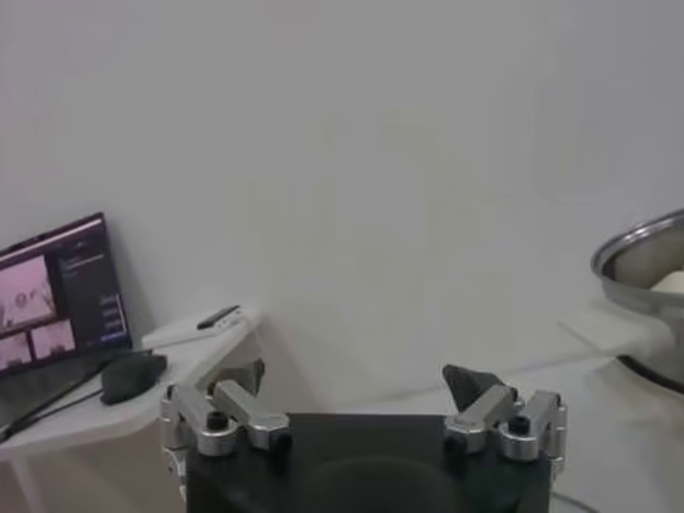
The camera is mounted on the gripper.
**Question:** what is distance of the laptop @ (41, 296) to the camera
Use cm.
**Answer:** 87.4 centimetres

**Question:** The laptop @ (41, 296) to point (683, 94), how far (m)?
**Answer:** 1.105 metres

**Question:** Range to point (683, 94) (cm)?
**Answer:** 60.1 centimetres

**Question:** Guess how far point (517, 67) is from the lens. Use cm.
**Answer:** 64.5 centimetres

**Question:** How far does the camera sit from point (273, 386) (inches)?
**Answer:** 32.3 inches

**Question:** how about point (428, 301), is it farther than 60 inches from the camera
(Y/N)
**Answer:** N

